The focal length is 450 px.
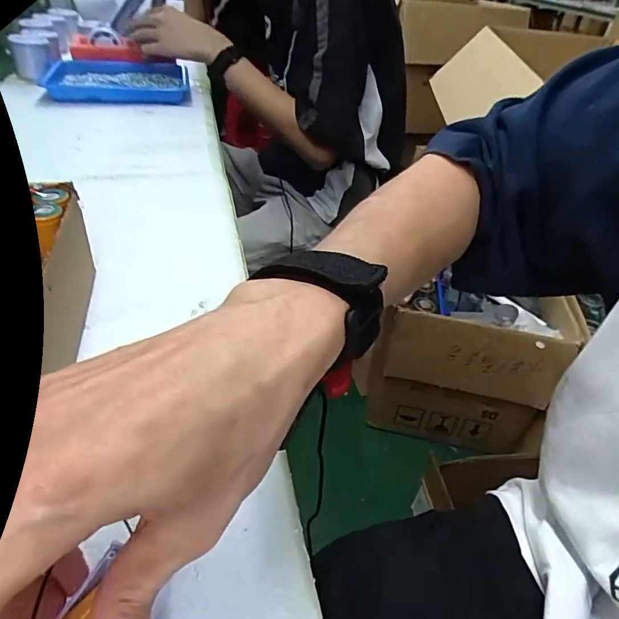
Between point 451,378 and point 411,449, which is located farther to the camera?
point 411,449

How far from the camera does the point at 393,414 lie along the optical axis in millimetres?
1151

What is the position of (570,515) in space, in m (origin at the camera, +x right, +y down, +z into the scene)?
(0.181, 0.143, 0.311)

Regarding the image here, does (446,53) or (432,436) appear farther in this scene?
(446,53)

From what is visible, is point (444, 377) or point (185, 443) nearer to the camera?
point (185, 443)

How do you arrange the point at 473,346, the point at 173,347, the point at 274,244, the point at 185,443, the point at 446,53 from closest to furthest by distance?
1. the point at 185,443
2. the point at 173,347
3. the point at 274,244
4. the point at 473,346
5. the point at 446,53

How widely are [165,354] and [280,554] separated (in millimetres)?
119

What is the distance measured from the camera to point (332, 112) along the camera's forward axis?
76.1cm

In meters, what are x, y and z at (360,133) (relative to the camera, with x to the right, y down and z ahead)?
(0.095, -0.329, 0.835)

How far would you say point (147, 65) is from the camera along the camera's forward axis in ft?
2.627

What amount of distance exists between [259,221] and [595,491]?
688mm

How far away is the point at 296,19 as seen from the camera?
0.690 m

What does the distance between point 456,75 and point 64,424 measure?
1.427m

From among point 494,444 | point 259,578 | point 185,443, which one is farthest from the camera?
point 494,444

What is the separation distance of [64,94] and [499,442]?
3.853 feet

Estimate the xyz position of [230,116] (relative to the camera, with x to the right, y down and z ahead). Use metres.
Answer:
(-0.147, -0.358, 0.831)

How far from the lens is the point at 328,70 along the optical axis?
2.396 ft

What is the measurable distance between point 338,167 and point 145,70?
1.283 ft

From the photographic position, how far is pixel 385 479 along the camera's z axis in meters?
1.086

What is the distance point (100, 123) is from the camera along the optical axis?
0.605 m

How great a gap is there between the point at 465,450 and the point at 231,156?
37.53 inches

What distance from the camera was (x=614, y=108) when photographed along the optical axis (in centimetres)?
23.0

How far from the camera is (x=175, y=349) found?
0.149m
